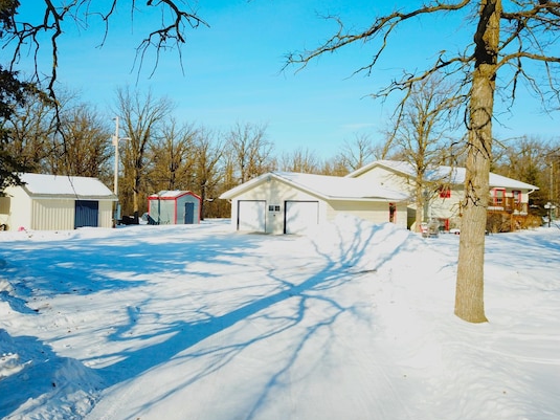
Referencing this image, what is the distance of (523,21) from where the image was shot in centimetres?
675

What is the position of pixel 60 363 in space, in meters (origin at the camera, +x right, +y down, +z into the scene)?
(-2.39, 1.67, 4.58)

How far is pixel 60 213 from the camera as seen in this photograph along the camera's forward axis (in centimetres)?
2480

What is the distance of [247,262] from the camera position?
1360 cm

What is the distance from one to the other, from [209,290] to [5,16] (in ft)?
20.7

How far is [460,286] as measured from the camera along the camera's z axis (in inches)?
278

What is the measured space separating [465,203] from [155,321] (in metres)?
5.44

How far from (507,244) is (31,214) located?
2528 centimetres

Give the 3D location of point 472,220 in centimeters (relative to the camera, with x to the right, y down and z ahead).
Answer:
(317, 17, 696)

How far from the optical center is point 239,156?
49.1 metres

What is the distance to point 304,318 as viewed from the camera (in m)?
7.26

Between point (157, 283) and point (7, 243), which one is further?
point (7, 243)

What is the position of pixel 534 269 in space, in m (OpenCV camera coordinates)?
(7.34, 1.72, 12.27)

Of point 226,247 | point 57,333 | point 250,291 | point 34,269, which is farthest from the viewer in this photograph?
point 226,247

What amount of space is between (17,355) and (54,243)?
14.9 m

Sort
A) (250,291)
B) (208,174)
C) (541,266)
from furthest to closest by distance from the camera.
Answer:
(208,174) → (541,266) → (250,291)

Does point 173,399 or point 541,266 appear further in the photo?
point 541,266

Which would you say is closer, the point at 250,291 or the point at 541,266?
the point at 250,291

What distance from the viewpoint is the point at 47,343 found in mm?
5673

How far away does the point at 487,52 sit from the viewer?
22.4ft

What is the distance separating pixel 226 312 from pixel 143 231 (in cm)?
1889

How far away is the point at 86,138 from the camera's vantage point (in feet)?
121

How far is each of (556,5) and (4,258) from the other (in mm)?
15347
